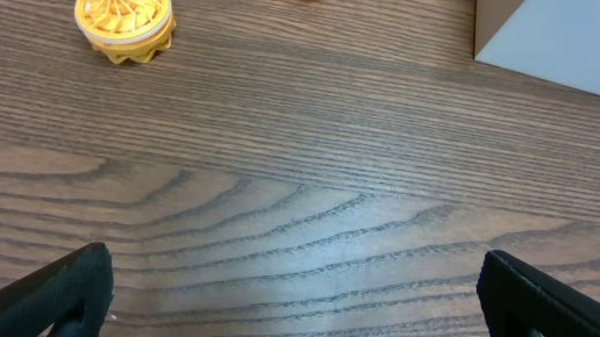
- How far left or right of the fingertips is the round yellow toy (centimetres)?
- 9.3 cm left.
- Estimate the camera's range to the round yellow toy. Use centimetres.
- 20.2 cm.
- In the wrist camera, up or down from the end effector centerline, how far is the round yellow toy (centimetres)?
- 3.7 cm up.
